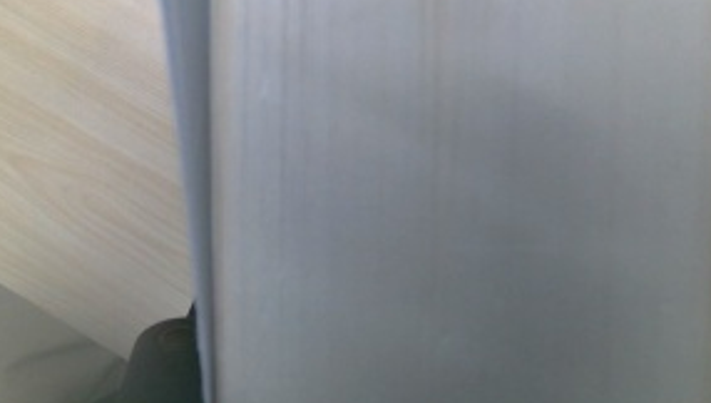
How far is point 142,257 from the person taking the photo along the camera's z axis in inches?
12.19

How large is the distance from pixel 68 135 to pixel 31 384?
203 millimetres

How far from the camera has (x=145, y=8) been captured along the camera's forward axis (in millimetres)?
309

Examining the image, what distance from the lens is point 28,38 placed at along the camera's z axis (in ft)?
1.016

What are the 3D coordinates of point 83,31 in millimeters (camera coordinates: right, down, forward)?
(-161, -101, 310)

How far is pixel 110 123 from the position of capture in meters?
0.310

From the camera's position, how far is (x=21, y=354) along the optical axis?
0.391 meters

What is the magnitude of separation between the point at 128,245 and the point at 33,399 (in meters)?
0.174

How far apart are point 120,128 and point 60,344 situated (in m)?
0.193

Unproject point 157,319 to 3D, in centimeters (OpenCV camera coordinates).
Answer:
(-11.7, 7.0, 30.8)

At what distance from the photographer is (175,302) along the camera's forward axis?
0.308 metres

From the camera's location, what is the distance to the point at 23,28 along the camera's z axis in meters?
0.310

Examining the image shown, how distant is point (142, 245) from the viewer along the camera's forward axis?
310 millimetres

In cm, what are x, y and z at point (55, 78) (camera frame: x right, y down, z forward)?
(-17.8, -7.3, 31.0)

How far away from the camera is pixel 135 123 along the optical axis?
1.016 ft
